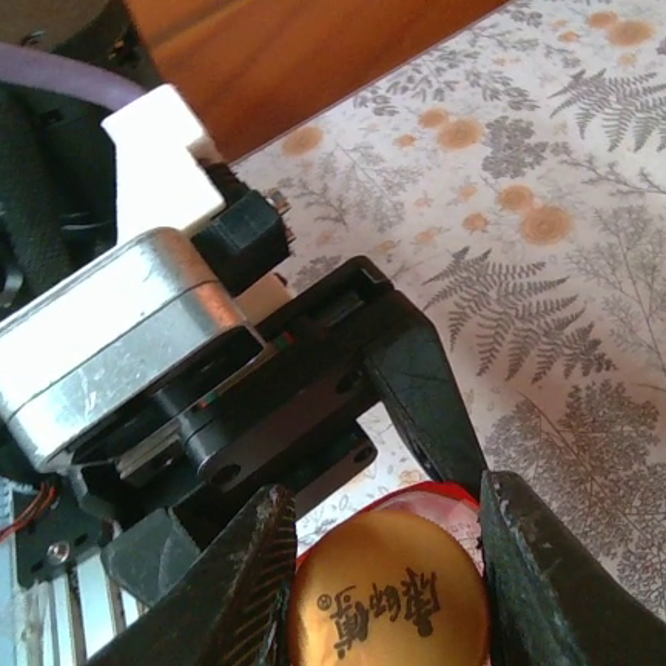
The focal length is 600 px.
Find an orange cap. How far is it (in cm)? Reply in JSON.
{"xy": [386, 609], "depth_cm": 8.1}
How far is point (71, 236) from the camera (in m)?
0.170
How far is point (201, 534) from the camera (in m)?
0.153
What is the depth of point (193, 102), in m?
0.660
